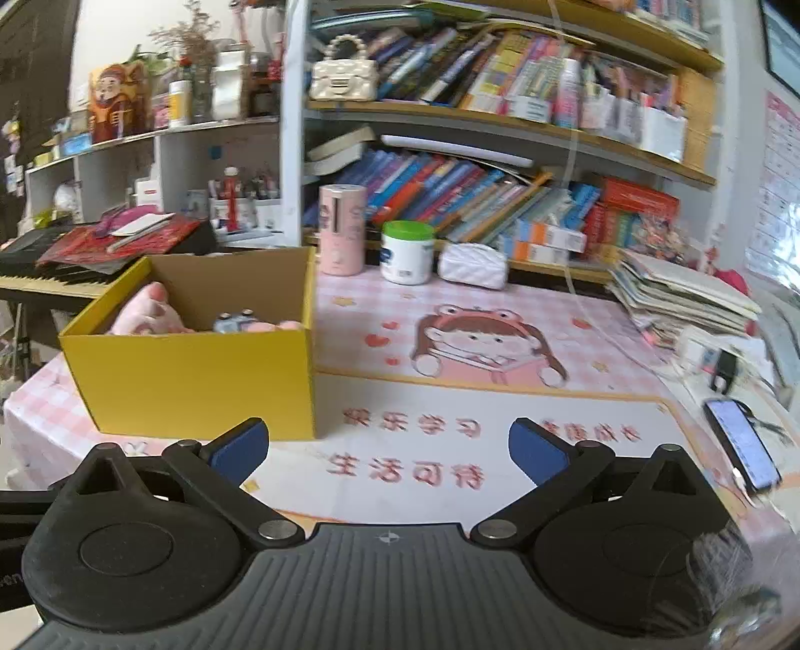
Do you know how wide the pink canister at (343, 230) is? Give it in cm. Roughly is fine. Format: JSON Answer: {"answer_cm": 9}
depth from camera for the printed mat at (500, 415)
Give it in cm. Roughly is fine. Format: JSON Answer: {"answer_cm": 39}
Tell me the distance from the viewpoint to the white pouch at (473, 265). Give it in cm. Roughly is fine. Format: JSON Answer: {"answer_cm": 67}
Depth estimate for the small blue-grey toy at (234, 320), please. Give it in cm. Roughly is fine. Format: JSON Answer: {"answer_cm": 44}
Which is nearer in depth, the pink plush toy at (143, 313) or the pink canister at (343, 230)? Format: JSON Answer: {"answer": "pink plush toy"}
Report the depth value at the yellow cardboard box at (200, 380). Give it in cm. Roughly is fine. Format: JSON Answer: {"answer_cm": 28}
